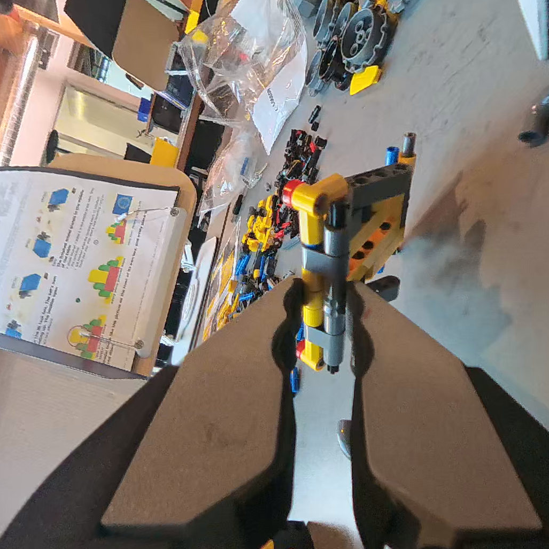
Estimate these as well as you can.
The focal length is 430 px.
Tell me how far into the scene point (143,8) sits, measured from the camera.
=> 81.0 in.
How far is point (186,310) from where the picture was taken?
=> 30.3 in.
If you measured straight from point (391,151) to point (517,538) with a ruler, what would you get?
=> 5.3 in.
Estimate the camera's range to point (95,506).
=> 2.6 in.
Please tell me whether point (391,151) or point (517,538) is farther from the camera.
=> Point (391,151).
